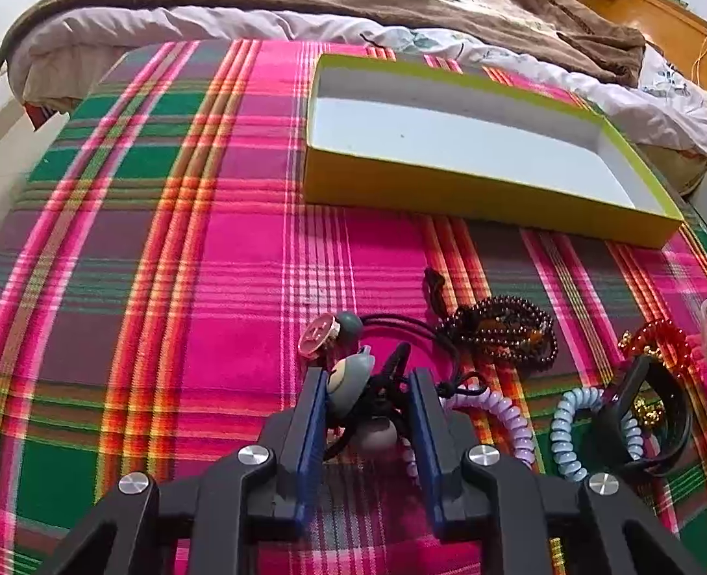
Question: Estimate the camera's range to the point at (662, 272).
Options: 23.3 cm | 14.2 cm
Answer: 23.3 cm

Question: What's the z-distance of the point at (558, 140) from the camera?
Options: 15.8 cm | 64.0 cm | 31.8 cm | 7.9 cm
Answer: 31.8 cm

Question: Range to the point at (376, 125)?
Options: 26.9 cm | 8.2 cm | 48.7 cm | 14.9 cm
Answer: 26.9 cm

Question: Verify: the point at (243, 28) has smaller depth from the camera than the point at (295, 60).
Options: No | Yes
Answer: No

